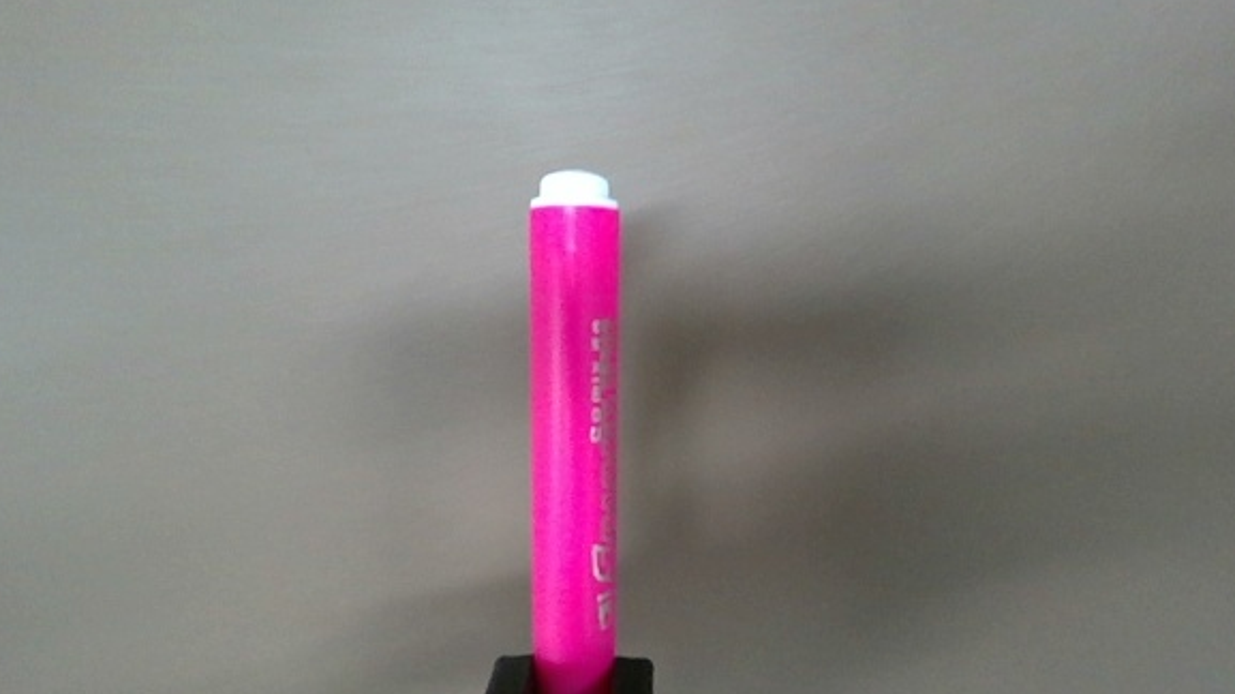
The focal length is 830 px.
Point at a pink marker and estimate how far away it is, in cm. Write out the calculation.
Position in the image: (576, 219)
Opposite edges: (534, 449), (615, 449)
Span in pixels = 615 − 534 = 81 px
Physical span ≈ 1.4 cm
Depth = focal length × physical span / span in pixels = 830 × 1.4 / 81 = 14.3 cm
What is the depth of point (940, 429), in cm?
20.1
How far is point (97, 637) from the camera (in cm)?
22.4
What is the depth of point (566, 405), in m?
0.142
